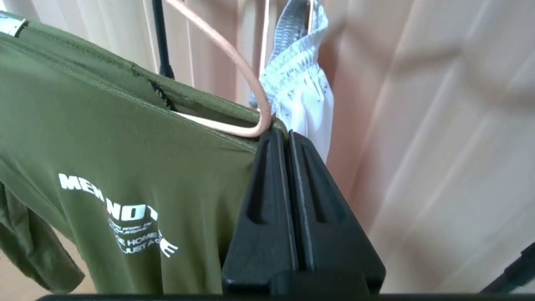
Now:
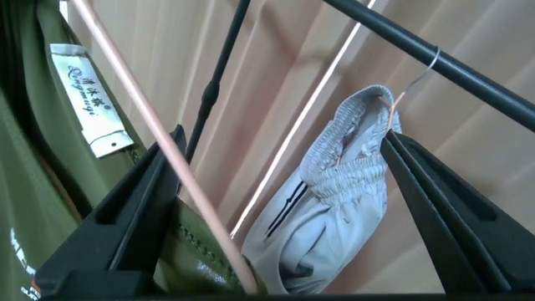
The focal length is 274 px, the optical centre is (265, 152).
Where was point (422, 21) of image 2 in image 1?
out of view
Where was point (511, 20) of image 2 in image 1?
out of view
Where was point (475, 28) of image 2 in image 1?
out of view
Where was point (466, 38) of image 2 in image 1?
out of view
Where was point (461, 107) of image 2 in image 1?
out of view
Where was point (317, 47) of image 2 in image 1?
out of view
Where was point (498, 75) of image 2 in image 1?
out of view
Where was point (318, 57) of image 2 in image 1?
out of view
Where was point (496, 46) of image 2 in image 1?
out of view
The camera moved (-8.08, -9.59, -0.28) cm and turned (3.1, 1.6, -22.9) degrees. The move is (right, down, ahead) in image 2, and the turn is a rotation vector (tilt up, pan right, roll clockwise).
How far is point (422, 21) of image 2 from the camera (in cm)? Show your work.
In image 1: out of view, so can't triangulate
Depth by eye ≈ 48.0 cm
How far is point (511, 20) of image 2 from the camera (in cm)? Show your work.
In image 1: out of view, so can't triangulate
Depth by eye ≈ 42.2 cm
